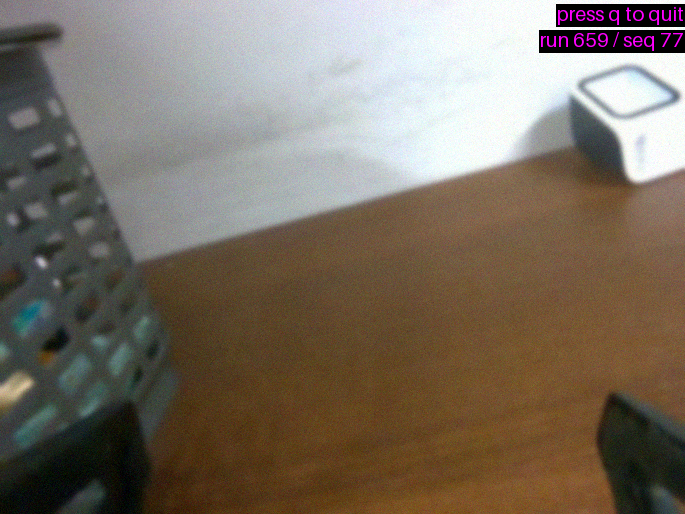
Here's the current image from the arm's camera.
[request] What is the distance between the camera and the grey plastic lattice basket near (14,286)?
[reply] 26.8 centimetres.
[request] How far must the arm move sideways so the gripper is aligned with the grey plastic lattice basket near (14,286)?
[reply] 21.0 centimetres left.
